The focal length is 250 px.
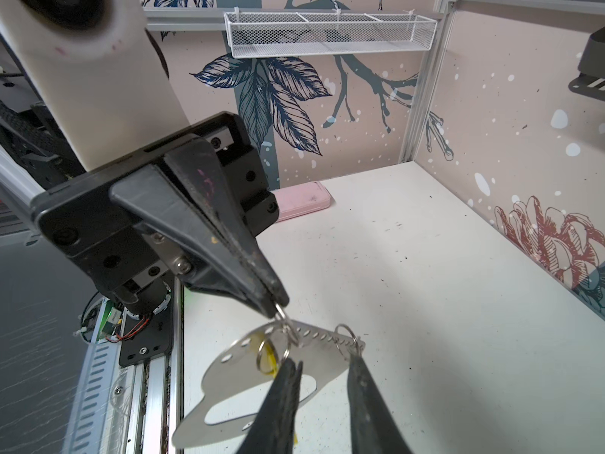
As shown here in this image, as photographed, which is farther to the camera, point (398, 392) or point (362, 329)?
point (362, 329)

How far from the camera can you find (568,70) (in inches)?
16.88

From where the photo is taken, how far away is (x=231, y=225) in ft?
0.329

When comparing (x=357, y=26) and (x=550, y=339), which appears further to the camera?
(x=357, y=26)

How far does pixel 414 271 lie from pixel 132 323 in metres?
0.522

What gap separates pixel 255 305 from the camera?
10.0 centimetres

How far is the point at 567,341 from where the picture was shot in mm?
400

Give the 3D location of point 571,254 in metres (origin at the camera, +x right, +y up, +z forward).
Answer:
(0.555, -0.054, 0.482)

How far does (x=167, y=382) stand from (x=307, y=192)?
17.84 inches

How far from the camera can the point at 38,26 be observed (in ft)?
0.278

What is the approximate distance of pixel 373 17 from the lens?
1.812ft

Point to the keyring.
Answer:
(287, 331)

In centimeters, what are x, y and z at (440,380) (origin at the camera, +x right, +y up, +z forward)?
(21.0, -21.8, 37.3)

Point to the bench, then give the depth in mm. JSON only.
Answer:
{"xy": [413, 255], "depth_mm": 543}

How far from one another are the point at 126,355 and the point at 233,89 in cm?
53.2

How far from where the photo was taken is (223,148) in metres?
0.154

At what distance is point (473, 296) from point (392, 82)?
57.1cm

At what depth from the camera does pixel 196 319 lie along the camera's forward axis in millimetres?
465

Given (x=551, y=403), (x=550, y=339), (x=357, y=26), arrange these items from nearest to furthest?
(x=551, y=403) < (x=550, y=339) < (x=357, y=26)
